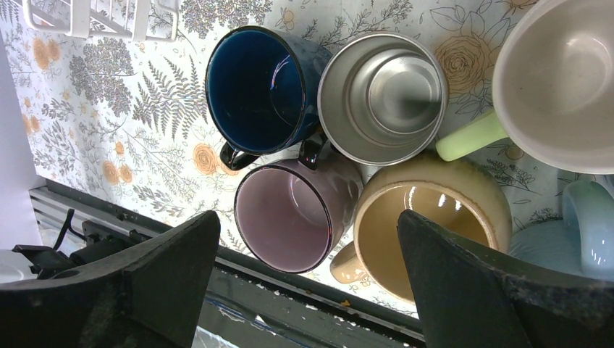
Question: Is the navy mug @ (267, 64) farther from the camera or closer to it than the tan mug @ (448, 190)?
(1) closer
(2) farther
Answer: (2)

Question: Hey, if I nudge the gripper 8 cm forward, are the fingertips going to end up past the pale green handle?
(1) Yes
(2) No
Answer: (1)

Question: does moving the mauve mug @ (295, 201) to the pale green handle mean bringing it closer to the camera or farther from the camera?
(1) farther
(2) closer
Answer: (2)

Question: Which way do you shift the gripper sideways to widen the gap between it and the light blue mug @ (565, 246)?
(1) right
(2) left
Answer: (2)

